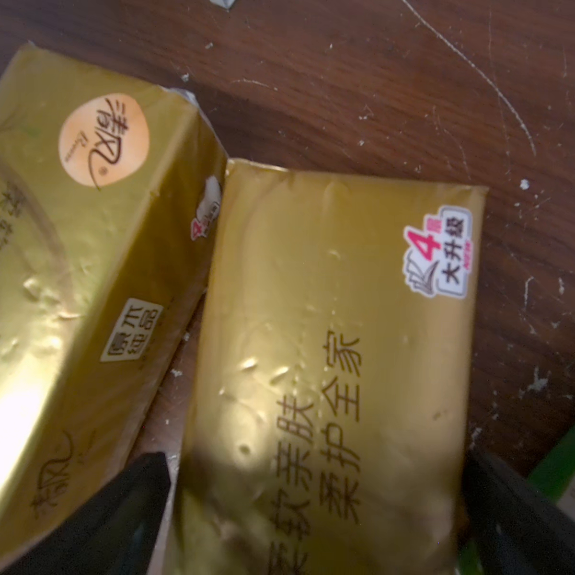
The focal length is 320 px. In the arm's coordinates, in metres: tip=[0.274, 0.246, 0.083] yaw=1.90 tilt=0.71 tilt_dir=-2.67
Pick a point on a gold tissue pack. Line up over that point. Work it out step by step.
Gold tissue pack: at (329, 323)
Going straight down, the gripper lands at: (305, 472)
Error right in the image ≈ 0.008 m
Error up in the image ≈ 0.039 m
Image right, in the arm's axes = (cos(yaw), sin(yaw)) = (cos(1.90), sin(1.90)) = (-0.323, 0.946)
Image up, in the arm's axes = (-sin(yaw), cos(yaw)) = (-0.946, -0.323)
Move = error right × image right + error up × image up = 0.008 × (-0.323, 0.946) + 0.039 × (-0.946, -0.323) = (-0.039, -0.005) m
New position = tip + move = (0.274, 0.246) + (-0.039, -0.005) = (0.235, 0.241) m
Distance to move = √((-0.039)² + (-0.005)²) = 0.039 m
Already lined up (within 0.02 m)? 0.039 ≥ 0.02, so no
